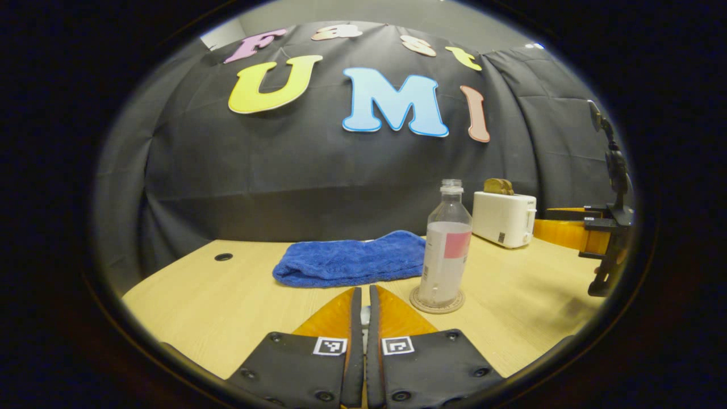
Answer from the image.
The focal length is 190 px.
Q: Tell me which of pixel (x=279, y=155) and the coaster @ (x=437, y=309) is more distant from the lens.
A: pixel (x=279, y=155)
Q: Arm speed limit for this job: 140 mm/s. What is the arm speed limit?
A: The arm speed limit is 140 mm/s.
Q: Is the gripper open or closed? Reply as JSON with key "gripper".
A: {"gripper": "closed"}
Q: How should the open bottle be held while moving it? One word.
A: Upright
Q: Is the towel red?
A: No, it's blue.
